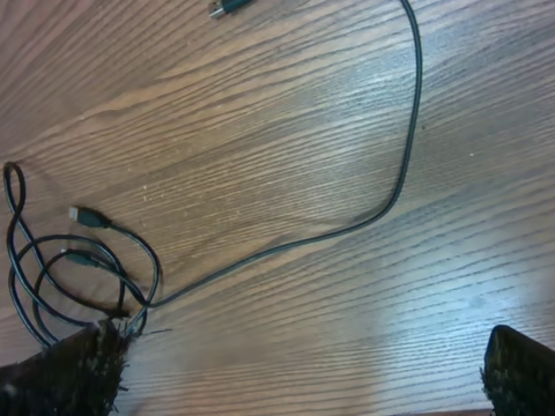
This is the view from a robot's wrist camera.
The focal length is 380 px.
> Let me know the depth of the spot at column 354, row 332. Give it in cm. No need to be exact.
33 cm
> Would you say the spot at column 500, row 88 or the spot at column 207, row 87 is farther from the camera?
the spot at column 207, row 87
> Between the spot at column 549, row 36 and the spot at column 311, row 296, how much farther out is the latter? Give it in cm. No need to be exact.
11 cm
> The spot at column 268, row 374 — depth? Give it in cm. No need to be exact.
38 cm
